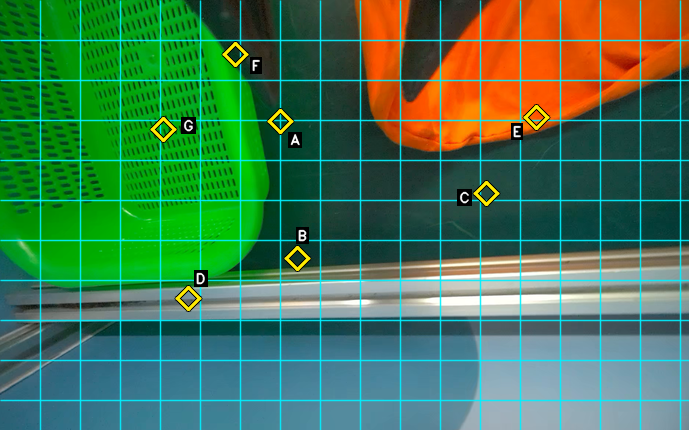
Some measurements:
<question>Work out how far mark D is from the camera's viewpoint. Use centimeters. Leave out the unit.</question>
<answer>25.2</answer>
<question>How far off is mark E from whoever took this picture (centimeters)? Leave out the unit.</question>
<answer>21.4</answer>
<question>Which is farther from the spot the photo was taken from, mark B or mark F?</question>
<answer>mark B</answer>
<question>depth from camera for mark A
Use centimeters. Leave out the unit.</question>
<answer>25.3</answer>
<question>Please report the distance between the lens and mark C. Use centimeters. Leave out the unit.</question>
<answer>23.4</answer>
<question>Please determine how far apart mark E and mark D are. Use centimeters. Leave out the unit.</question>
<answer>36.4</answer>
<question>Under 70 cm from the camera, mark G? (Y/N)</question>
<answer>Y</answer>
